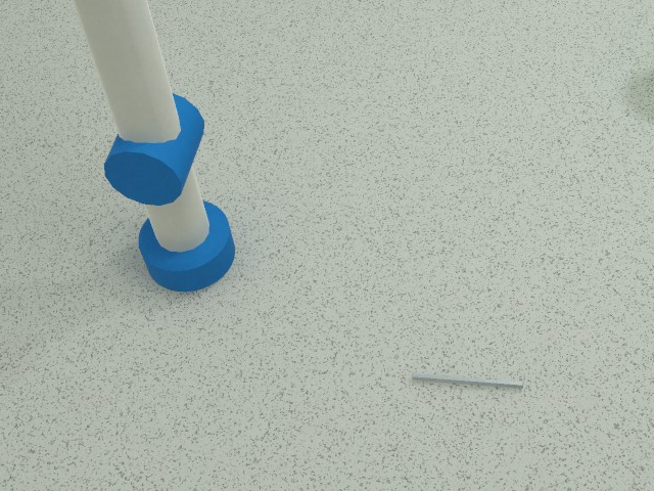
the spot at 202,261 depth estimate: 703 mm
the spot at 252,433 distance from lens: 648 mm
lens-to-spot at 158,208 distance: 668 mm
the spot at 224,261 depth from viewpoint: 720 mm
